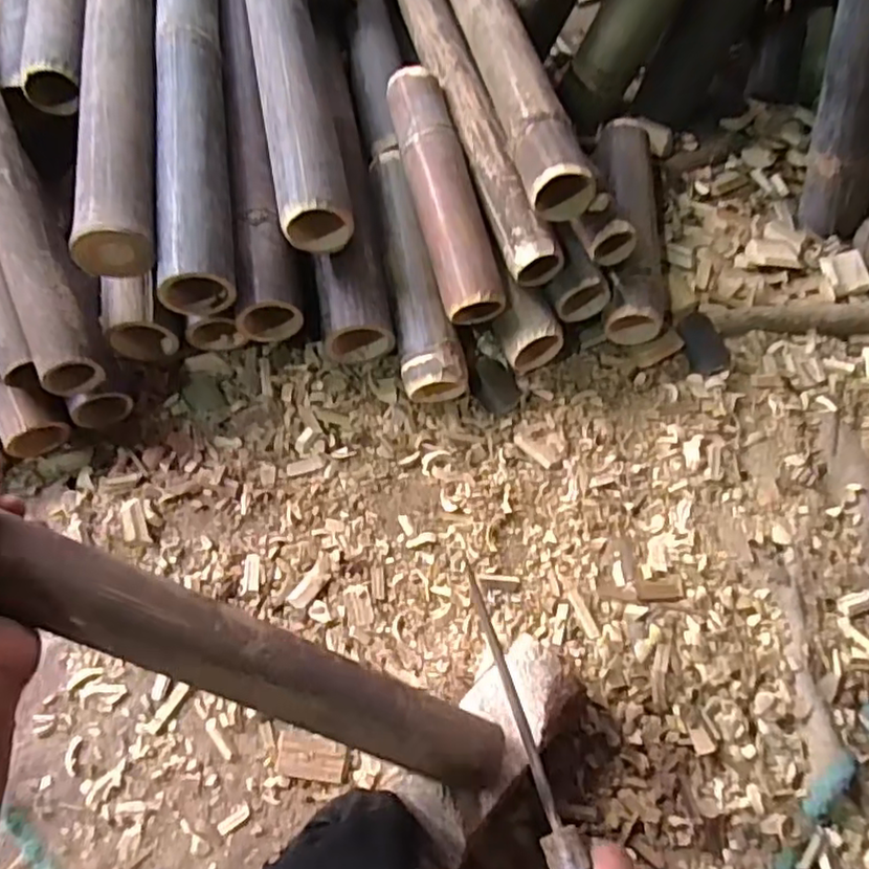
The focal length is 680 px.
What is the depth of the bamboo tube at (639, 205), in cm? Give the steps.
Opposite edges: (624, 120), (637, 345)
Physical size ≈ 23.6 cm
Size in the image = √((637 - 624)² + (345 - 120)²) = 225 px
Distance from the camera = focal length × physical size / size in the image = 680 × 23.6 / 225 = 71.3 cm
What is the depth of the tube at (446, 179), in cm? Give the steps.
Opposite edges: (404, 67), (481, 323)
Physical size ≈ 25.8 cm
Size in the image = √((481 - 404)² + (323 - 67)²) = 267 px
Distance from the camera = focal length × physical size / size in the image = 680 × 25.8 / 267 = 65.7 cm
